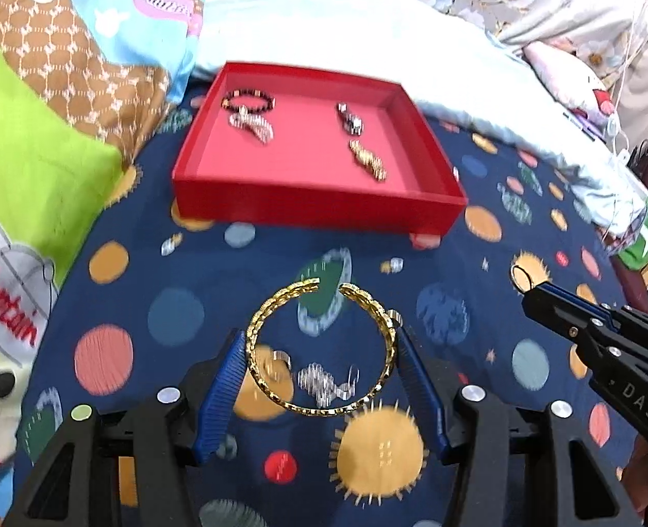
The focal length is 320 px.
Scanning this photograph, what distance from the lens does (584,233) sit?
0.38 m

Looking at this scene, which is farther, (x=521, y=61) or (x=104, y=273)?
(x=521, y=61)

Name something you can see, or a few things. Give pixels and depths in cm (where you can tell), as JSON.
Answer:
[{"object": "bedspread", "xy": [472, 378]}, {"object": "red tray", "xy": [319, 209], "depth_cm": 24.6}, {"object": "gold bangle", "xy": [322, 346]}]

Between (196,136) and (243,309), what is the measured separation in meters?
0.17

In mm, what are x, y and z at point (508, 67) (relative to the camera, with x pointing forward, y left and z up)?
(789, -633, 656)

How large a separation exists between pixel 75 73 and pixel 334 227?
1.026 feet

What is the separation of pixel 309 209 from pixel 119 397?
0.20 m

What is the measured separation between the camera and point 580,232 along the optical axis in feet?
1.24

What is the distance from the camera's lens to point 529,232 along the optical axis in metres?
0.34

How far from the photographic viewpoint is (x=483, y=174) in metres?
0.38

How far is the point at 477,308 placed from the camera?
10.08 inches

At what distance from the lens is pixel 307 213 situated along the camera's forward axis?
249mm

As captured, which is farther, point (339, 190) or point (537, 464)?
point (339, 190)

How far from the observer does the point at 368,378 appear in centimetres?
20.6

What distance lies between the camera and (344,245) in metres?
0.26

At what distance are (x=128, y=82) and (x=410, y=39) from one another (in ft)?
2.13

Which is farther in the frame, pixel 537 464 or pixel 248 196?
pixel 248 196

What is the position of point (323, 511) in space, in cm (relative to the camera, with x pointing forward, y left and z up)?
(15.1, 0.0, -15.2)
